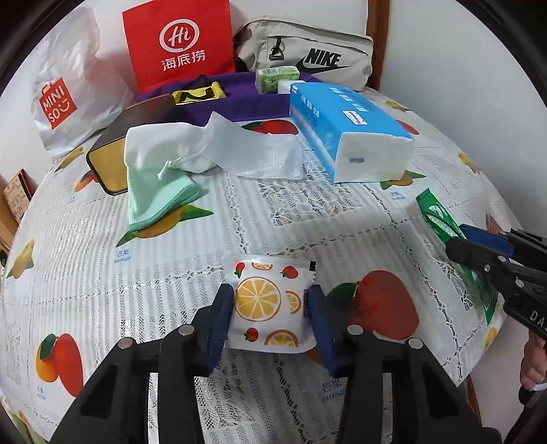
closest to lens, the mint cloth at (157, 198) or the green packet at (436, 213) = the green packet
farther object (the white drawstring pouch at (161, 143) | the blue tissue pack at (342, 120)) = the blue tissue pack
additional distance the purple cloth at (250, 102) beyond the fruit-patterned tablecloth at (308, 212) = 8cm
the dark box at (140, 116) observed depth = 16cm
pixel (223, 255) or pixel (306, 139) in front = pixel (223, 255)
